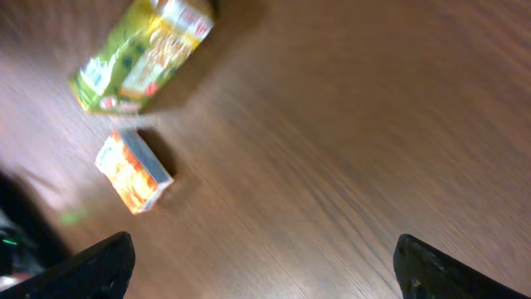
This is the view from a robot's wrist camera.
Q: I need to line up with the green carton located at (142, 57). How far sideways, in centimeters? Reply in plain English.
A: I need to move sideways to line up with the green carton located at (142, 57), and the move is 10.1 cm to the left.
